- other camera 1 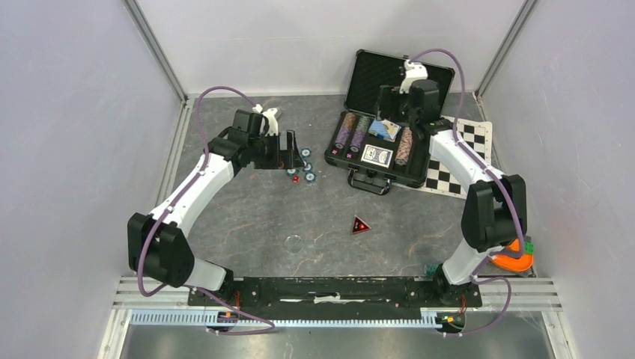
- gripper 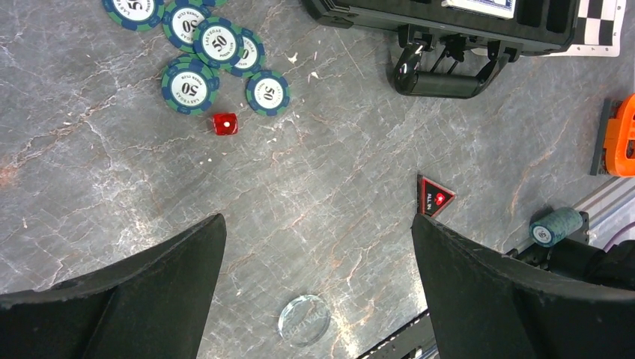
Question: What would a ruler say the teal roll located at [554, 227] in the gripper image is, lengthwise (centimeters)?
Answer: My estimate is 7.9cm.

